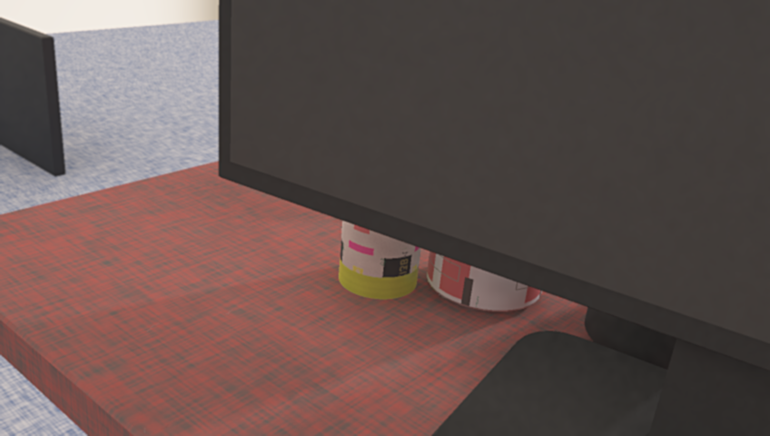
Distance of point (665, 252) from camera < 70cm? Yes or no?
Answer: yes
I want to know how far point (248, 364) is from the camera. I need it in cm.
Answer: 38.4cm
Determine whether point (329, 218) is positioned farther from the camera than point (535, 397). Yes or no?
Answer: yes
